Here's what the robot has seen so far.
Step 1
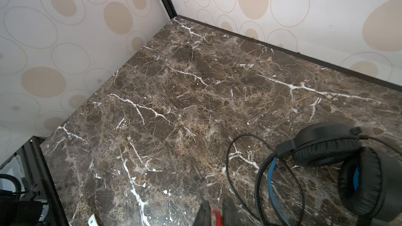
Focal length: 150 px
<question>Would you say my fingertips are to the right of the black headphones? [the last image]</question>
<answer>Nope</answer>
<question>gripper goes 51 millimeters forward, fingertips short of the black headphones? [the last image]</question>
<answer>Yep</answer>
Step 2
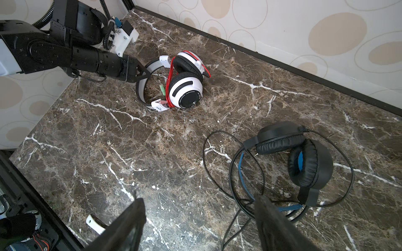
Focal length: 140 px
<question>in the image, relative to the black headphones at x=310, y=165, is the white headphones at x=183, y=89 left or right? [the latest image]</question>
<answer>left</answer>
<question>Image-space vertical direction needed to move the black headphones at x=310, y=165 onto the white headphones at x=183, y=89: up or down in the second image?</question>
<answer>up</answer>
